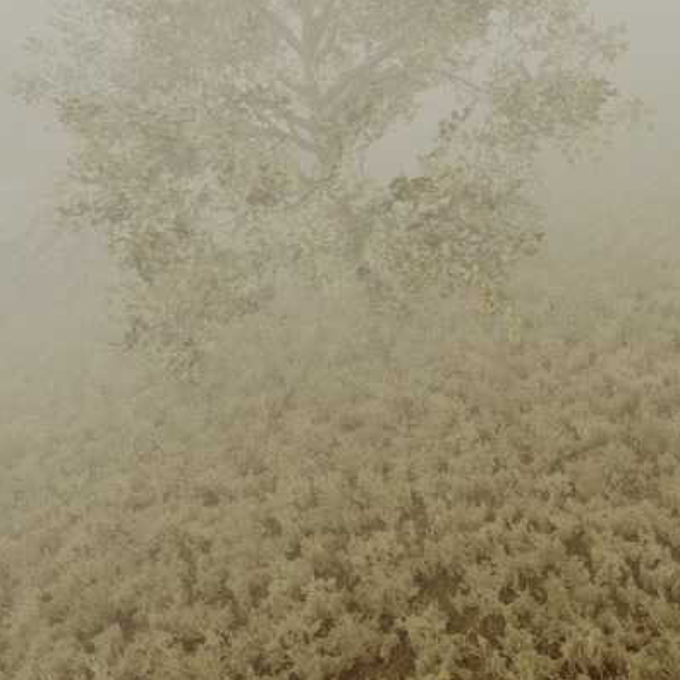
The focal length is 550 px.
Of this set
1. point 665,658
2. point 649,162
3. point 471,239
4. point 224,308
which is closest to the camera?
point 665,658

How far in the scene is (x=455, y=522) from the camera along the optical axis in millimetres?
7908

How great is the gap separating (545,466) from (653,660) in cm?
280

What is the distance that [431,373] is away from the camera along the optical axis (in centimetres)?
1137

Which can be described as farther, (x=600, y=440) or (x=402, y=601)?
(x=600, y=440)

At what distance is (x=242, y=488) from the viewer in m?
9.99

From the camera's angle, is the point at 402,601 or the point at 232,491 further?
the point at 232,491

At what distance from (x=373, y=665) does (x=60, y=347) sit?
14.2 metres

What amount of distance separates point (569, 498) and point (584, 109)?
6042 millimetres

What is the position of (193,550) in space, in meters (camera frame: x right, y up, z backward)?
(-2.15, -3.11, -9.34)

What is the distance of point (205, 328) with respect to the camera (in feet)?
33.6

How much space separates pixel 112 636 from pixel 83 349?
10.7 metres

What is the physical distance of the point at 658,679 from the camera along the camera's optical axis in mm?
5714

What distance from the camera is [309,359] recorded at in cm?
1304

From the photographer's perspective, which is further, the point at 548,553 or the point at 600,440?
the point at 600,440

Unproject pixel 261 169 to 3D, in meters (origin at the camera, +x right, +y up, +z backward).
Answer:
(-1.22, 2.75, -8.69)

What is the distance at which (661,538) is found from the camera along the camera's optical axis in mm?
6969

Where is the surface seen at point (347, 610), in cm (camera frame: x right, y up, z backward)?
(17, -338, -766)

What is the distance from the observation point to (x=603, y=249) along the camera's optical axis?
1412 centimetres

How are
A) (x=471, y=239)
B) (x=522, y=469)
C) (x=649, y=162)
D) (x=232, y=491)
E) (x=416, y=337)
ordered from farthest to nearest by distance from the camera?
1. (x=649, y=162)
2. (x=471, y=239)
3. (x=416, y=337)
4. (x=232, y=491)
5. (x=522, y=469)

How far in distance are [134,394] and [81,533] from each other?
4237mm
